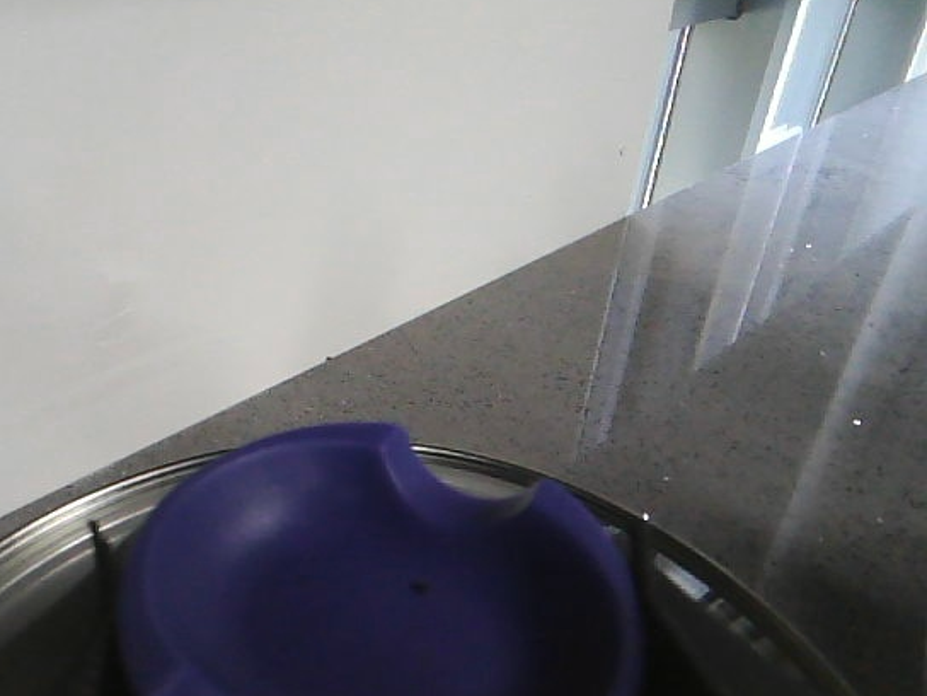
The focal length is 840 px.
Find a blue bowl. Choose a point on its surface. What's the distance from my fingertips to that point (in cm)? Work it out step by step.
Where the fingertips would meet: pixel (379, 588), depth ≈ 11.6 cm
Blue bowl: pixel (345, 623), depth ≈ 10.2 cm
Ahead = object depth − fingertip depth = 10.2 − 11.6 = -1.4 cm
Right of the fingertips ≈ -0.4 cm
Down from the fingertips ≈ 0.0 cm
Total distance = √(ahead² + right² + down²) = √((-1.4)² + (-0.4)² + 0.0²) = 1.5 cm
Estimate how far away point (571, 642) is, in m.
0.098
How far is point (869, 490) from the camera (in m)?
0.438
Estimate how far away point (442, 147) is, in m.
0.495
